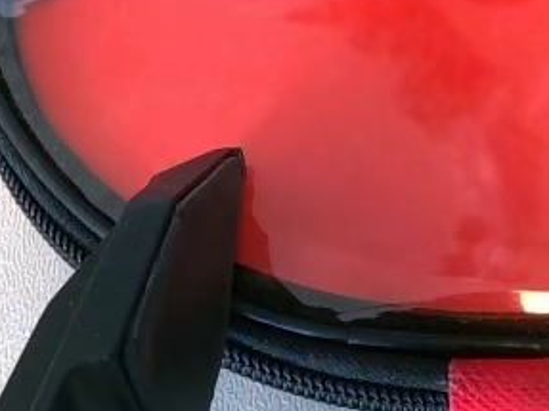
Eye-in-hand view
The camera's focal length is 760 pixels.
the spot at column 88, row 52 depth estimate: 14 centimeters.
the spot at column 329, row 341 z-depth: 11 centimeters.
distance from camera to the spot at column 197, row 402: 10 centimeters.
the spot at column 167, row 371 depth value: 9 centimeters.
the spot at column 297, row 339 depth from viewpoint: 11 centimeters.
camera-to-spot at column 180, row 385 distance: 9 centimeters.
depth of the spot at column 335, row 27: 14 centimeters.
